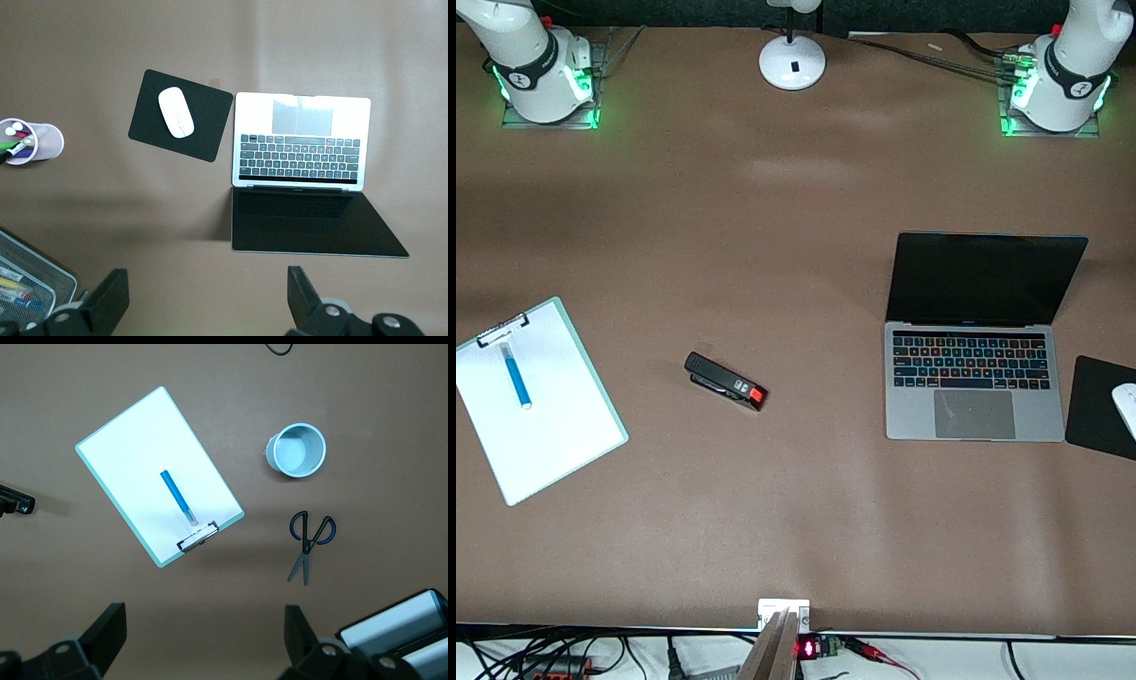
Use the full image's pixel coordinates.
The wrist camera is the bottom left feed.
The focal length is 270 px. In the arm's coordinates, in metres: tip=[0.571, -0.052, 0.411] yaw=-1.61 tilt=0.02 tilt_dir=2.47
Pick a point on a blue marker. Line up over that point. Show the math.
Blue marker: at (176, 496)
Going straight down, the gripper lands at: (221, 515)
Offset right in the picture ≈ -0.089 m
Offset up in the picture ≈ 0.043 m
Picture right, in the arm's axes = (cos(yaw), sin(yaw)) = (cos(-1.61), sin(-1.61)) = (-0.039, -0.999)
Picture up, in the arm's axes = (-sin(yaw), cos(yaw)) = (0.999, -0.039)
Move = offset right × picture right + offset up × picture up = -0.089 × (-0.039, -0.999) + 0.043 × (0.999, -0.039) = (0.046, 0.087) m
Target = tip + move = (0.571, -0.052) + (0.046, 0.087) = (0.617, 0.035) m
Distance to move = √(0.046² + 0.087²) = 0.098 m
Lined up to begin with (within 0.02 m)? 0.098 ≥ 0.02, so no
